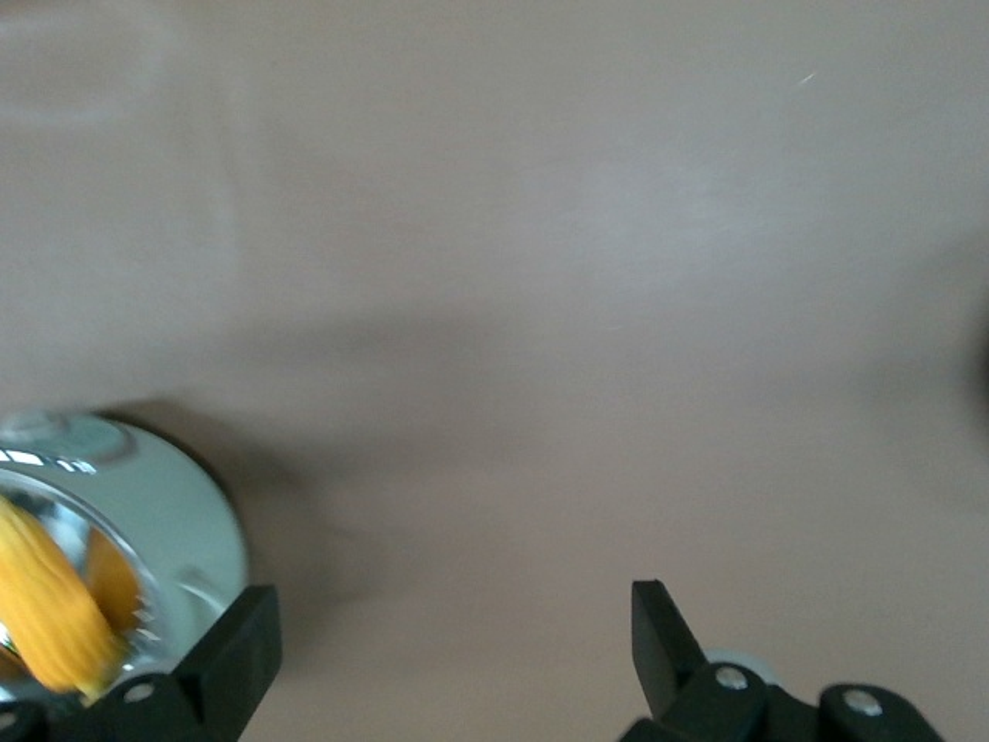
In the gripper frame, how far must I translate up or down so I'm aligned with the corn near 47,611? Report lengths in meters.
Answer:
down: 0.131
Distance of the pot near 170,518 from the gripper fingertips? Report lengths in meters.
Answer:
0.346
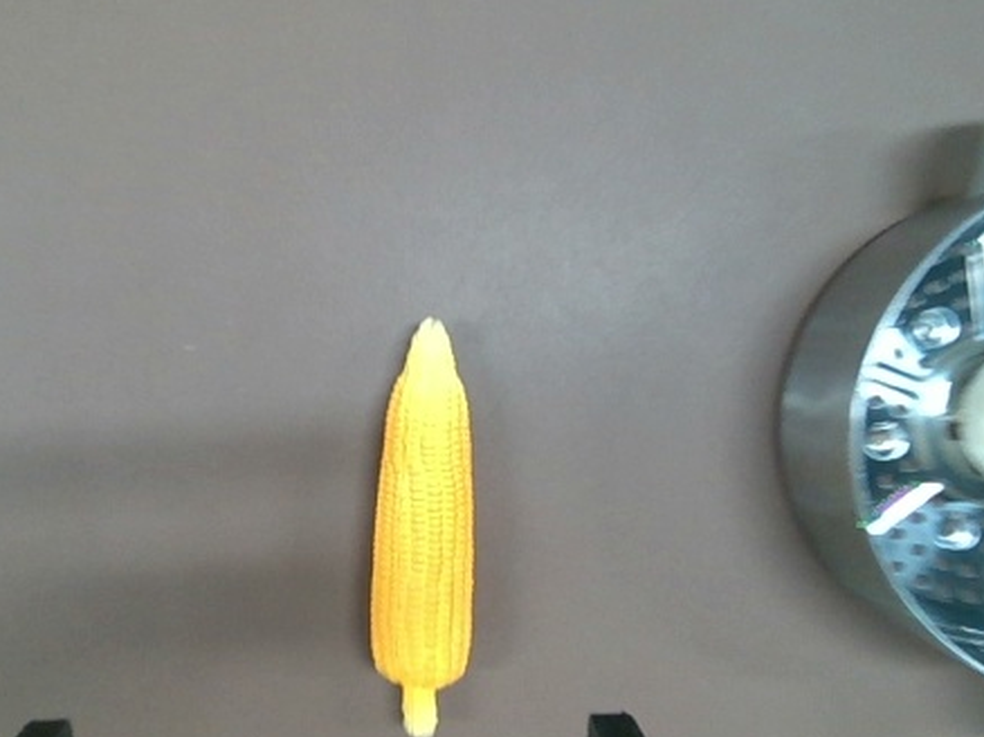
In the gripper frame, how far must I translate up or down so I'm aligned with the steel steamer pot near 825,441? Report lengths in meters.
Answer:
up: 0.020
